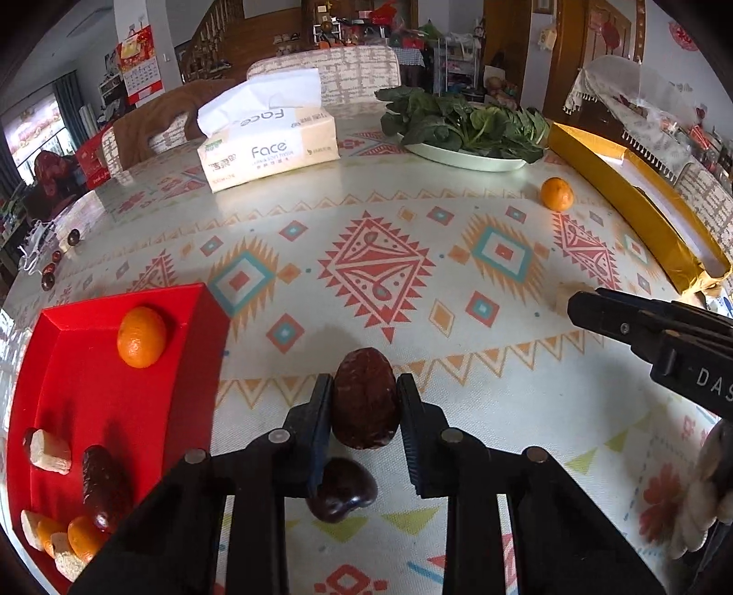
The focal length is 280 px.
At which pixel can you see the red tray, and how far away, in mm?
[202, 321], 126 mm

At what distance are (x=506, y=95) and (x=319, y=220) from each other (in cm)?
340.7

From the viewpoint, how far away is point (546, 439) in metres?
0.108

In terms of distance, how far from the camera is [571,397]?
0.389 feet

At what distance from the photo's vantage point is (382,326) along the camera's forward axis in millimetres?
152

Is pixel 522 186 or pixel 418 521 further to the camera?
pixel 522 186

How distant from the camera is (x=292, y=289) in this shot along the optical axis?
0.170m

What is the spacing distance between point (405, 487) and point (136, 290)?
0.243 metres

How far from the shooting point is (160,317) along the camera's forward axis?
5.30 inches

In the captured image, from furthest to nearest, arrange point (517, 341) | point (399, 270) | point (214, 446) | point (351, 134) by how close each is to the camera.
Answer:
point (351, 134)
point (399, 270)
point (517, 341)
point (214, 446)

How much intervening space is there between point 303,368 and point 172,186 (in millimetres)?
337

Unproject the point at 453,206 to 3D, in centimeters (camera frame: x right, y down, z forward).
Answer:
(7.2, -8.4, 21.4)

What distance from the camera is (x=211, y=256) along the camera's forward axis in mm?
194

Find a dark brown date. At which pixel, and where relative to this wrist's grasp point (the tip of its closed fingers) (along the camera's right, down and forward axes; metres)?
(365, 398), offset (0.000, -0.001, -0.029)

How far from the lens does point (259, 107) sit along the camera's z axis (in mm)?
220

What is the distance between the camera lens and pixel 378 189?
232 mm

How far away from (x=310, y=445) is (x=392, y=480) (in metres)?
0.056

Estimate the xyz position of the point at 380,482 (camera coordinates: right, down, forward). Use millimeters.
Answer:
(6, 76, 106)

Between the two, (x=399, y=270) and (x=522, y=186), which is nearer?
(x=399, y=270)
